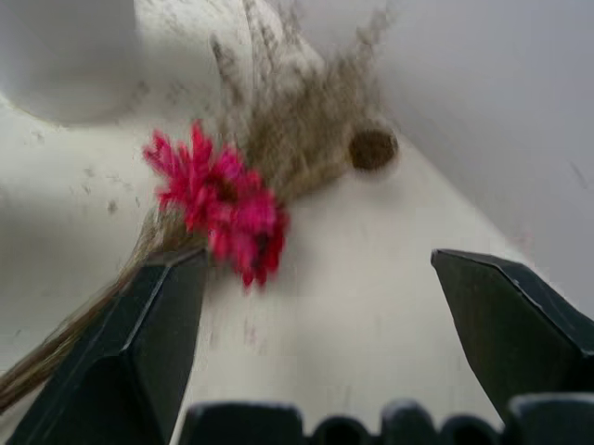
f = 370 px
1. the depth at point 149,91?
Approximately 0.229m.
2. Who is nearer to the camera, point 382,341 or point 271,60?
Point 382,341.
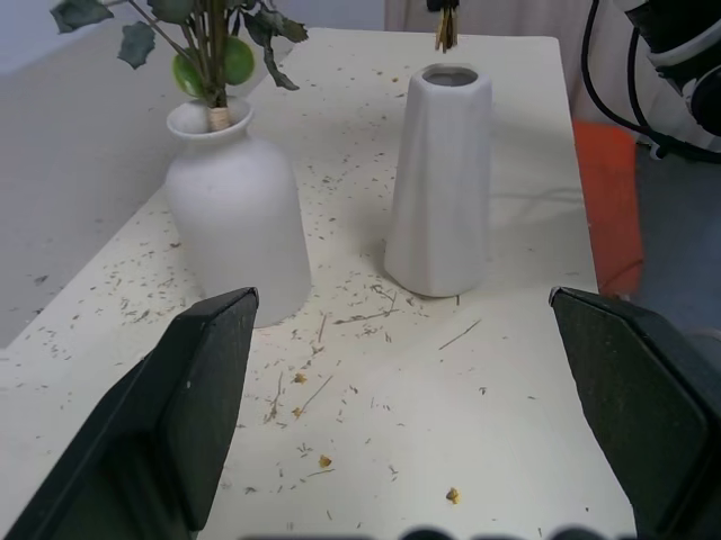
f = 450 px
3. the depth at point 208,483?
Approximately 0.073m.
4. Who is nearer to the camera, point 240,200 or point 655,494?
Point 655,494.
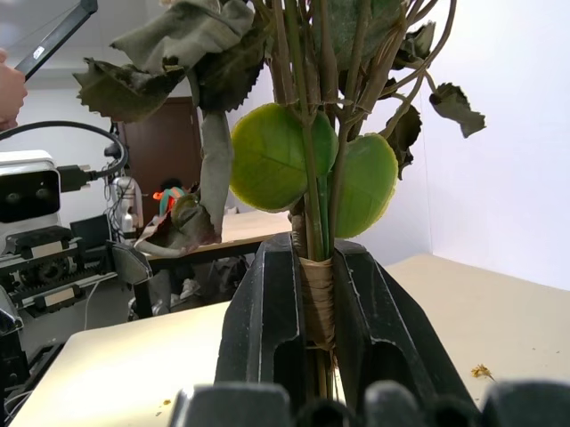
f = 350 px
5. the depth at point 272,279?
Approximately 0.074m.
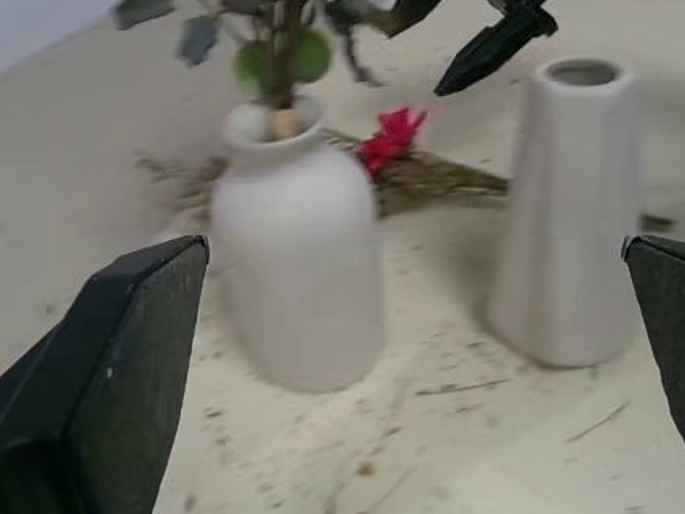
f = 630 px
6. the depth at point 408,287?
Approximately 0.366m.
